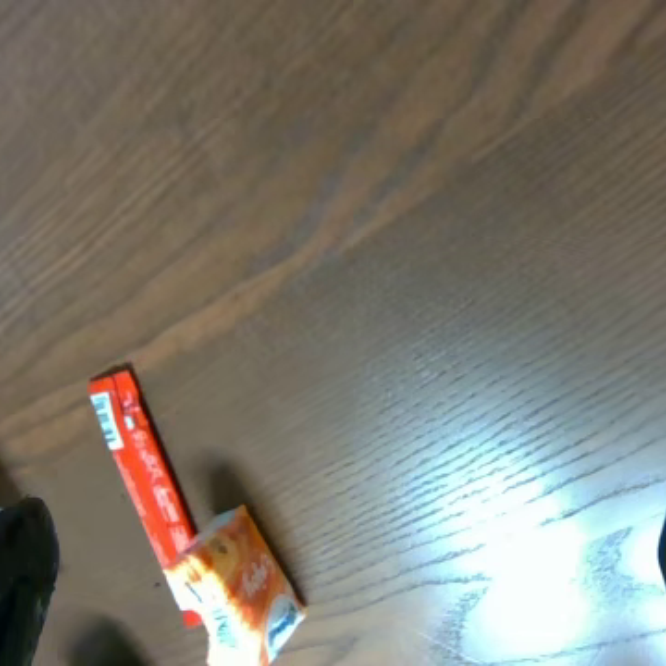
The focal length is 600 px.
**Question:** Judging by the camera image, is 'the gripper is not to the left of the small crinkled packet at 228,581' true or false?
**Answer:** true

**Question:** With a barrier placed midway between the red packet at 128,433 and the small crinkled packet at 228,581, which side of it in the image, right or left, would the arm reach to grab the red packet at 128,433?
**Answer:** left

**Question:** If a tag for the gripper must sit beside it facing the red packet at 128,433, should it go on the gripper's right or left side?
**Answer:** left

